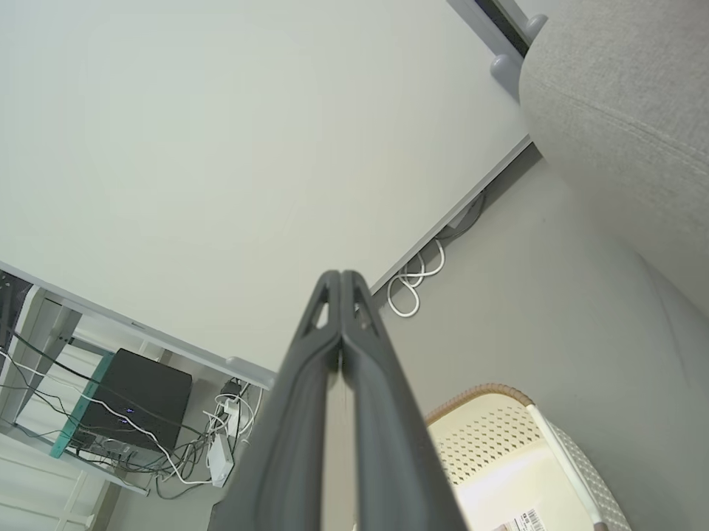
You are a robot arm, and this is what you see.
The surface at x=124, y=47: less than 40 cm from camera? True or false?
false
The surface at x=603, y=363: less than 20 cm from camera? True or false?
false
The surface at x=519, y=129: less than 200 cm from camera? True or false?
true
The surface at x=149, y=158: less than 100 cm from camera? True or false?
true
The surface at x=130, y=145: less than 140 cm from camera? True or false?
true
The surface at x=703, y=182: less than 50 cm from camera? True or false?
true
